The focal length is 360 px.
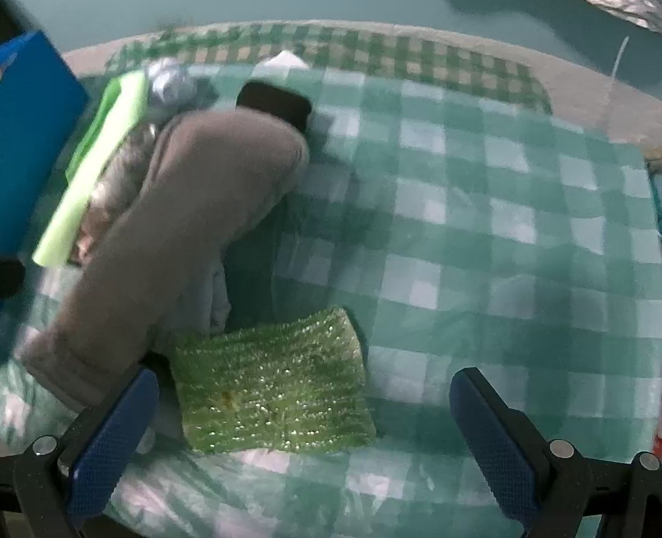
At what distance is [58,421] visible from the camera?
197 mm

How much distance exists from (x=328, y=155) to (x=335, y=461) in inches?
8.21

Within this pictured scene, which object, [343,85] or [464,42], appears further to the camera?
[464,42]

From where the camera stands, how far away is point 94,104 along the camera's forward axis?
301 mm

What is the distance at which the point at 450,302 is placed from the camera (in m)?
0.221

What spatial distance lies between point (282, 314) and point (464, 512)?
173 mm

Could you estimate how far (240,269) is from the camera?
0.234 metres

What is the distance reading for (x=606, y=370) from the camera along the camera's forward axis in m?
0.198

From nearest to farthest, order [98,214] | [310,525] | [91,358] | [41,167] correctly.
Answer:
[91,358] < [310,525] < [98,214] < [41,167]

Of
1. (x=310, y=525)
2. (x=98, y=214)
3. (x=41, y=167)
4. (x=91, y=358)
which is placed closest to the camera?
(x=91, y=358)

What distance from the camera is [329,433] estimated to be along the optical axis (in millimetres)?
184

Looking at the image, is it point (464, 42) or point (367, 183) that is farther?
point (464, 42)

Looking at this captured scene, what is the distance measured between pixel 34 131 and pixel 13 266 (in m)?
0.238

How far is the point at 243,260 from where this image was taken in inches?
9.27

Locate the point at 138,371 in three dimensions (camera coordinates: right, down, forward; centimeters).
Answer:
(-5.6, 3.0, 9.3)

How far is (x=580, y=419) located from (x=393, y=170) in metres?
0.223

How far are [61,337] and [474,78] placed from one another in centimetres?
86.8

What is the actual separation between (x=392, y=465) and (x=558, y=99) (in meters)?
1.025

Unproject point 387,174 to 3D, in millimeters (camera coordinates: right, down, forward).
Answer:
(41, -68, 254)

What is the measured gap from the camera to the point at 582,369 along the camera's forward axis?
0.658 feet

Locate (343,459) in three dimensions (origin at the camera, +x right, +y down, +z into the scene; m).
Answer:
(0.009, 0.111, 0.192)

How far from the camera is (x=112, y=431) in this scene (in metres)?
0.072
